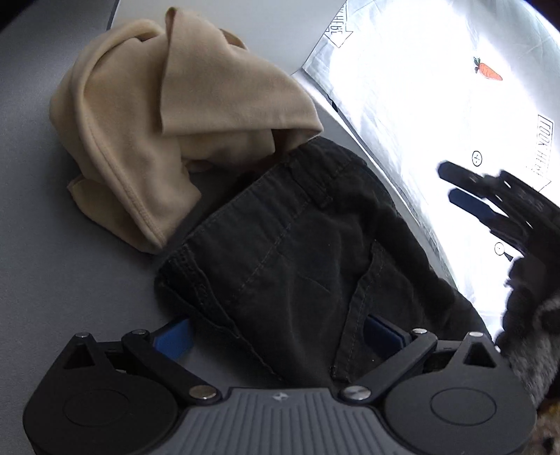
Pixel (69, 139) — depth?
Around 10.3 centimeters
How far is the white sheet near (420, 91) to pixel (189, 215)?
Around 47.4 centimeters
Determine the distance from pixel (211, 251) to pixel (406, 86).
Around 48.9 centimeters
